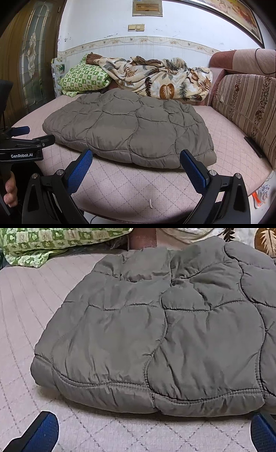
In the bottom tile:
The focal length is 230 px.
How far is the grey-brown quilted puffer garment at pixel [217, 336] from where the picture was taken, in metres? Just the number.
0.194
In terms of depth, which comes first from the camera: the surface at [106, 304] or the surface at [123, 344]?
surface at [123, 344]
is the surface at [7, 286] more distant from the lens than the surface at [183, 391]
yes
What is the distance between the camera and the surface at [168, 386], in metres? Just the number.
0.188
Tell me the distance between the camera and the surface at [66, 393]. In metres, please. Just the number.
0.217
